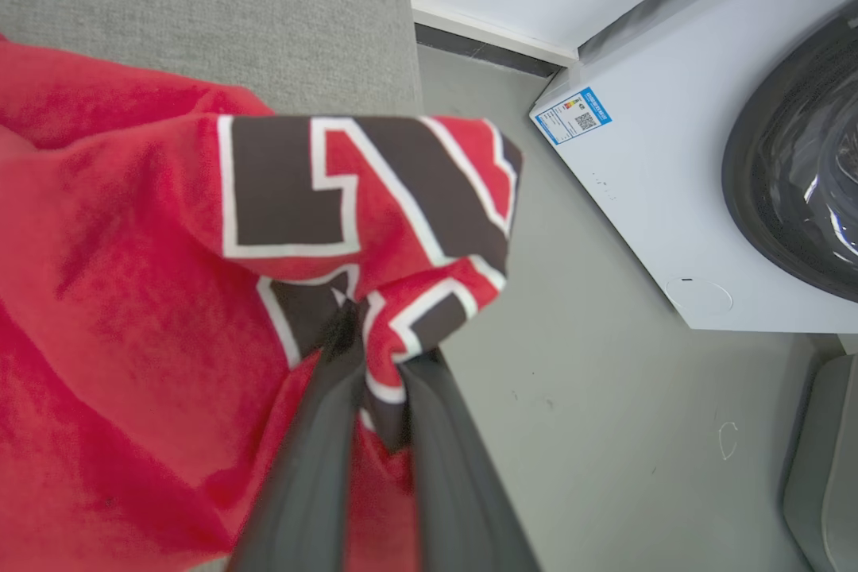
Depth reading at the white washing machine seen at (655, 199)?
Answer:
~71.9 centimetres
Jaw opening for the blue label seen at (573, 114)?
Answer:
~6.9 centimetres
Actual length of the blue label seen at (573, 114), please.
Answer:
~11.1 centimetres
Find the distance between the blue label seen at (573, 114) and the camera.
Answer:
~67.8 centimetres
